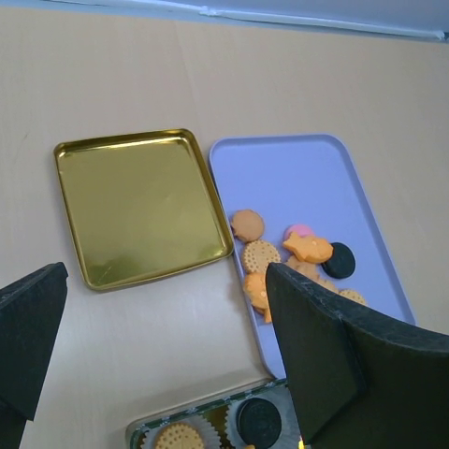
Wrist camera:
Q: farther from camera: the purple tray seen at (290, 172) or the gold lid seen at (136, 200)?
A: purple tray
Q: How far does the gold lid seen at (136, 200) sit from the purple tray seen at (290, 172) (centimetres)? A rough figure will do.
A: 22
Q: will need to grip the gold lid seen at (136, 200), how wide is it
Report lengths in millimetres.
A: 176
